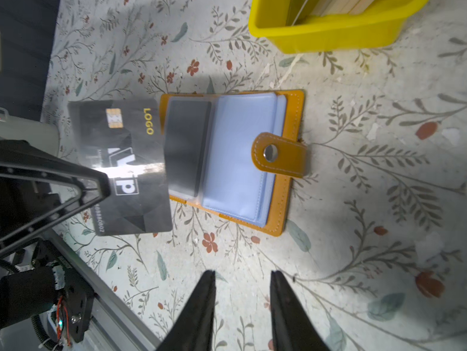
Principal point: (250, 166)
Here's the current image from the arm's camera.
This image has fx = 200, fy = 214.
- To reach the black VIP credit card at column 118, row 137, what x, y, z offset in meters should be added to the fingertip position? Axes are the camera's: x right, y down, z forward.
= [-0.079, -0.068, 0.035]
